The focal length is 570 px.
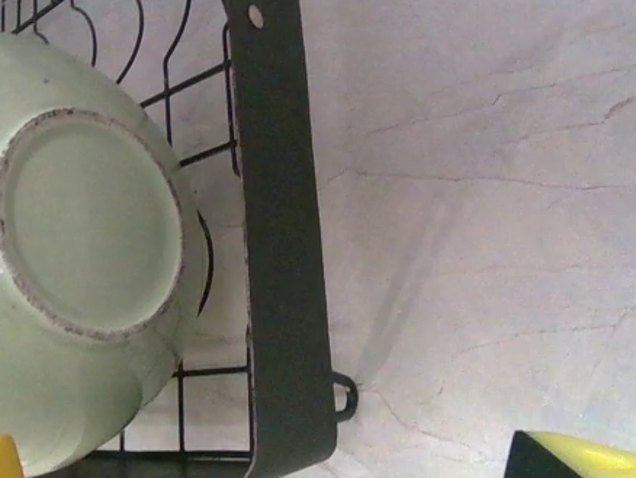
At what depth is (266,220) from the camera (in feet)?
0.589

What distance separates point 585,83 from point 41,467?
210 mm

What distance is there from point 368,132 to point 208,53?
0.103 meters

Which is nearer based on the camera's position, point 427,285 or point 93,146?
point 93,146

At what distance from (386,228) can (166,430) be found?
0.469 feet

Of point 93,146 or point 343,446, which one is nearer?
point 93,146

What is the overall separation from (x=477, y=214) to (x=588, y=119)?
0.045m

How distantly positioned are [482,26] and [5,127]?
0.542 feet

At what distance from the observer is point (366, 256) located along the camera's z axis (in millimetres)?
224

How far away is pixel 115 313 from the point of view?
0.164 m

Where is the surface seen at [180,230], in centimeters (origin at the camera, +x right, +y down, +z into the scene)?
(-4.6, -0.3, 18.8)

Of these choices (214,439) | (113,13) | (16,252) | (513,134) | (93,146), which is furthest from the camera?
(113,13)

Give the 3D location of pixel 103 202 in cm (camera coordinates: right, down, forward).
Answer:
(-6.4, -1.1, 16.6)

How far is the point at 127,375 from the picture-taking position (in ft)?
0.568

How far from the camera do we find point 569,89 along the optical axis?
0.196 metres

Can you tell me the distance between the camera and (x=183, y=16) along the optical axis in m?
0.291

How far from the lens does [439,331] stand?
0.207m

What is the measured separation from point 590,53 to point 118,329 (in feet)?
0.568

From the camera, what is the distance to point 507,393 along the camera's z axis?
193mm

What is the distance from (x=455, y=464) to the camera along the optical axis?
0.648 ft

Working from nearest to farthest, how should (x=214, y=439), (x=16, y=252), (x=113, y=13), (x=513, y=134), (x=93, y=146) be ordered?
1. (x=16, y=252)
2. (x=93, y=146)
3. (x=513, y=134)
4. (x=214, y=439)
5. (x=113, y=13)

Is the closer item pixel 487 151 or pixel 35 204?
pixel 35 204

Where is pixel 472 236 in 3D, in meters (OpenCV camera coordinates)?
(0.053, -0.001, 0.205)
